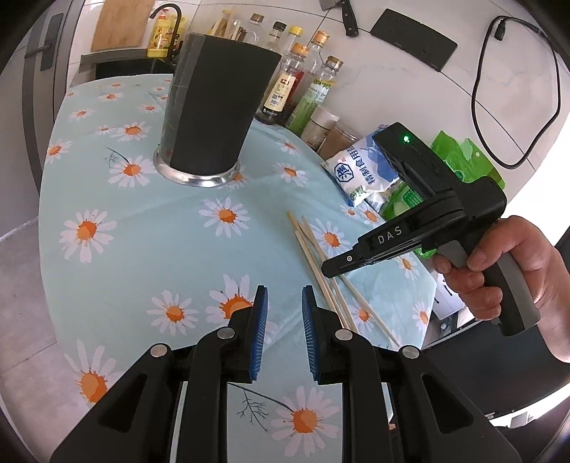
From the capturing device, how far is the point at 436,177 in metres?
0.130

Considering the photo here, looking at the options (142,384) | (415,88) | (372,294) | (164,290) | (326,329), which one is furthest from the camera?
(415,88)

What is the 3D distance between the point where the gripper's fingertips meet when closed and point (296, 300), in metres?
0.072

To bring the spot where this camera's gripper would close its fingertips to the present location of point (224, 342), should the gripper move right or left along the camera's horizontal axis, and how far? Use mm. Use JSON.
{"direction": "left", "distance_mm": 22}

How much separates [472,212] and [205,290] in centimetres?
21.0

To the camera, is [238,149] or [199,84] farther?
[238,149]

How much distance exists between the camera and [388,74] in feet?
1.049

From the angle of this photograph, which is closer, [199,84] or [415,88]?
[199,84]

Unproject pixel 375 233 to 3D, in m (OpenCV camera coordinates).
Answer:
(0.066, -0.004, 0.154)

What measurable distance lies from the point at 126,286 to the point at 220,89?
186mm

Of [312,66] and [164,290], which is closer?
[164,290]

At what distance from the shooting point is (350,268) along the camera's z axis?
0.203 meters

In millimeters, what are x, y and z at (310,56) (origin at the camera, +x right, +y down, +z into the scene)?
(52, -390, 352)

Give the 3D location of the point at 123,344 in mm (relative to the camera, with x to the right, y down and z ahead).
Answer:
(-113, 74, 108)

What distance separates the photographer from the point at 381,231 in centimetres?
15.0

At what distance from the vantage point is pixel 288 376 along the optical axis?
0.148 meters

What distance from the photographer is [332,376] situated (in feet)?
0.206

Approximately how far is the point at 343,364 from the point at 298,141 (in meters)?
0.440

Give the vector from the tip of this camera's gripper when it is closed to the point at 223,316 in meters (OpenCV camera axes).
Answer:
(-0.049, 0.026, 0.029)

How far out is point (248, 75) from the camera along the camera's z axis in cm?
16.0

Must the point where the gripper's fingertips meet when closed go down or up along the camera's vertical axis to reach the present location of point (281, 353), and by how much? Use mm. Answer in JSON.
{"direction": "down", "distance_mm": 58}

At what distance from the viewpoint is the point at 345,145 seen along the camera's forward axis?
15.02 inches

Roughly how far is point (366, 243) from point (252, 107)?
0.586 ft

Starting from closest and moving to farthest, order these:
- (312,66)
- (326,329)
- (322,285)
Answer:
(326,329), (322,285), (312,66)

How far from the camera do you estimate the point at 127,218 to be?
6.61 inches

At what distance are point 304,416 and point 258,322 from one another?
113mm

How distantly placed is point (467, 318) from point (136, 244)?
6.510ft
